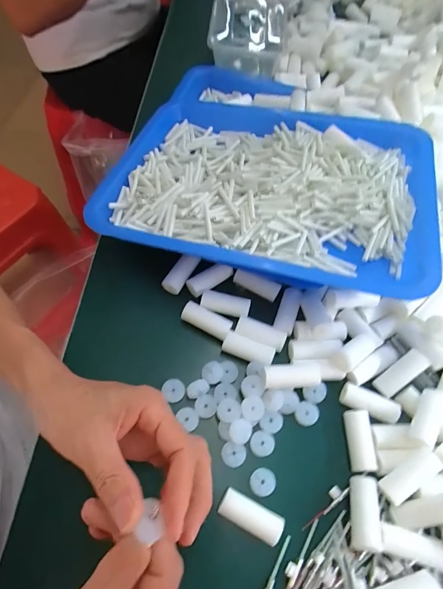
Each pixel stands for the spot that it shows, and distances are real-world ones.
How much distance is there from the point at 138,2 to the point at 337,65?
1.732ft

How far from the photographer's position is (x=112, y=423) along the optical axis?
0.660ft

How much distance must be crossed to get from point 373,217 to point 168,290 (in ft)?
0.728

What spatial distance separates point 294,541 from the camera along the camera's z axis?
0.260 meters

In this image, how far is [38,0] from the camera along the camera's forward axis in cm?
63.7

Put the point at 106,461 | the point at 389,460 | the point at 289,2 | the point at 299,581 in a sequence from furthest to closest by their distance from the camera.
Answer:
the point at 289,2 → the point at 389,460 → the point at 299,581 → the point at 106,461

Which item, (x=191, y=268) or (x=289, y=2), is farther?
(x=289, y=2)

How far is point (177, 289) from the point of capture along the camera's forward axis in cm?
36.1

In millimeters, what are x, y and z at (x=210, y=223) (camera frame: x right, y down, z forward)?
(-11, -69, 340)

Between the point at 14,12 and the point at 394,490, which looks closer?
the point at 394,490

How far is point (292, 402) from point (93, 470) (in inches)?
7.36

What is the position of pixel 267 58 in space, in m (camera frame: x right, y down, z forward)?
(0.067, -0.343, 0.528)

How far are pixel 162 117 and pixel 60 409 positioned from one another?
0.387 m

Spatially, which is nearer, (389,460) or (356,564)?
(356,564)

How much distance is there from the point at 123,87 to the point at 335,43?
1.830 feet

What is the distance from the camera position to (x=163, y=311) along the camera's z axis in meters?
0.384

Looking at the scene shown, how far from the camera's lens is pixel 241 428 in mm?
288

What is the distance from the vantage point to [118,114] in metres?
1.011

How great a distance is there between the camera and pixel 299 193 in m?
0.363

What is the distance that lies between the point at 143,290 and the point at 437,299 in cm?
31.1

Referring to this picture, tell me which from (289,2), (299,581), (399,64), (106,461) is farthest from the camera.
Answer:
(289,2)

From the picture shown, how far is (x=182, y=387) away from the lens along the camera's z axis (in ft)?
1.033

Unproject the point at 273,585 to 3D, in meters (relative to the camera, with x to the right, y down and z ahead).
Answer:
(0.040, 0.223, 0.243)
